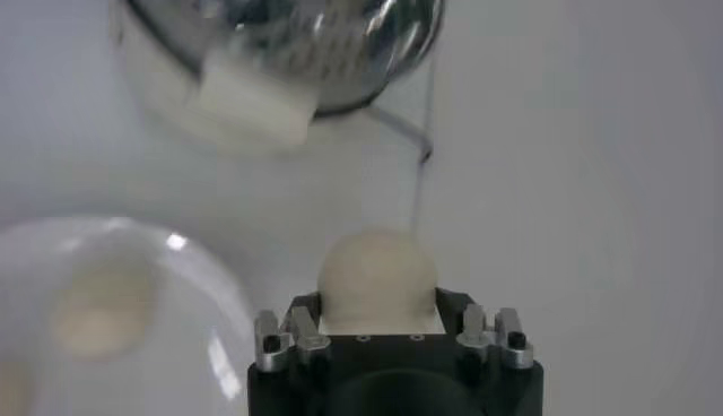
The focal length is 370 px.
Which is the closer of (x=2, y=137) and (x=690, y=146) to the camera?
(x=2, y=137)

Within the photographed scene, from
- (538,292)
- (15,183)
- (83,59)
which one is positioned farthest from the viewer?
(538,292)

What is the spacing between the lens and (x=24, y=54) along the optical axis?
13.79 inches

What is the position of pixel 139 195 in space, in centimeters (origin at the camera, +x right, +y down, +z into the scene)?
(-23.3, -2.1, 38.3)

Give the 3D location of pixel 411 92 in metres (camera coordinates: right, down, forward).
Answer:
(0.077, -0.199, 0.604)

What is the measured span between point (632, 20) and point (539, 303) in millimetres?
616

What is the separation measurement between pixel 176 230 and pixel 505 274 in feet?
1.507

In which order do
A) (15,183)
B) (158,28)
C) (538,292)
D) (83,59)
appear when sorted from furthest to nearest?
(538,292)
(83,59)
(15,183)
(158,28)

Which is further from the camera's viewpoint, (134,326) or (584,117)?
(584,117)

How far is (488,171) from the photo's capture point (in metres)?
0.593

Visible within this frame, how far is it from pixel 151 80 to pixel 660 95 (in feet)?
2.995

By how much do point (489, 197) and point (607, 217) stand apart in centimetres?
28.2

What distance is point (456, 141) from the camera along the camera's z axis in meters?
0.585

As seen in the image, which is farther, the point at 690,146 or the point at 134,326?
the point at 690,146

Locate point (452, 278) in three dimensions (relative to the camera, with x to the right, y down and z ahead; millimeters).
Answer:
(130, 94, 548)

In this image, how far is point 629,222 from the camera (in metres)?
0.714

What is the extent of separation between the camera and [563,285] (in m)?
0.622

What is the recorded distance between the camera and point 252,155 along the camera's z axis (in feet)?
1.481

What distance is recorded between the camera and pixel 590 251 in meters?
0.669

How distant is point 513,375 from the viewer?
14.4 cm

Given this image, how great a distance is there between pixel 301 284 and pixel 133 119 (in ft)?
0.850

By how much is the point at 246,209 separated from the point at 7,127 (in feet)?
0.739

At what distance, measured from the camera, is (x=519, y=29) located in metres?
0.652
